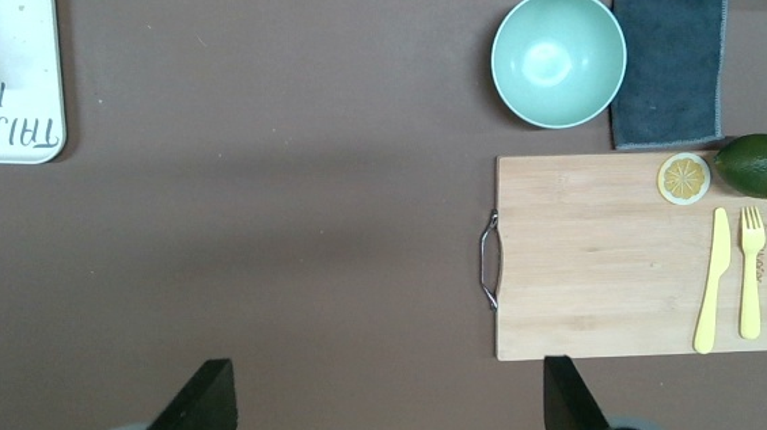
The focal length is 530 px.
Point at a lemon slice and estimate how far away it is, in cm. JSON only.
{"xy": [683, 175], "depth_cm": 57.0}
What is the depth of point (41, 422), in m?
0.604
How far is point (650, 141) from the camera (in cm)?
57.1
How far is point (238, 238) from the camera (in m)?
0.578
